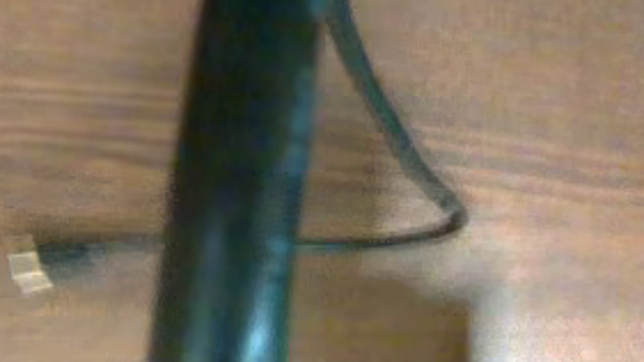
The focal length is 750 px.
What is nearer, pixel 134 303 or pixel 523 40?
pixel 134 303

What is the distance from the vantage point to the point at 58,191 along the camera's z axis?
0.30 m

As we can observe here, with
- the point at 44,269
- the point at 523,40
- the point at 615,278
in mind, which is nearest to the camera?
the point at 44,269

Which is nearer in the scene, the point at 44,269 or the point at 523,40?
the point at 44,269

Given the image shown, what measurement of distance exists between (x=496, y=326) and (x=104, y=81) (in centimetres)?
23.8

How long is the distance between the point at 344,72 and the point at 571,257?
6.65 inches

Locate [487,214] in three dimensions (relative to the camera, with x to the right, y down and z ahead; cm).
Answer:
(8.2, 1.7, 40.6)

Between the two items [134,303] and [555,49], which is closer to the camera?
[134,303]

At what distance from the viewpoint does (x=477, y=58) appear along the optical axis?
40.3cm

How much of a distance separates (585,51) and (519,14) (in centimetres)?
4.9

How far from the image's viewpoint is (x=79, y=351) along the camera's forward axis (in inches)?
11.82

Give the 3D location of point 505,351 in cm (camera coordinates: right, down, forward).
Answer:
(9.2, 8.8, 41.2)

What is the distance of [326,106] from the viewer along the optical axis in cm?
35.9

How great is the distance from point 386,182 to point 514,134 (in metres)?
0.08

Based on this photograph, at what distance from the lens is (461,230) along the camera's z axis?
0.40 metres

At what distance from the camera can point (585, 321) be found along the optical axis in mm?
440

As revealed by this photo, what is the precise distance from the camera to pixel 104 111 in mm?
305

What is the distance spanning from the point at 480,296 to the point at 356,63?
0.14m

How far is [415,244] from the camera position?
38.4 cm

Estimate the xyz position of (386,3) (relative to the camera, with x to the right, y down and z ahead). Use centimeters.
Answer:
(3.0, -8.8, 37.5)

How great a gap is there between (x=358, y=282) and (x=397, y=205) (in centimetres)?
4.3

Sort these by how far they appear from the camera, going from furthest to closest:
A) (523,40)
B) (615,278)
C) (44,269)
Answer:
(615,278) → (523,40) → (44,269)

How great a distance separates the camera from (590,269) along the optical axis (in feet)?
1.45
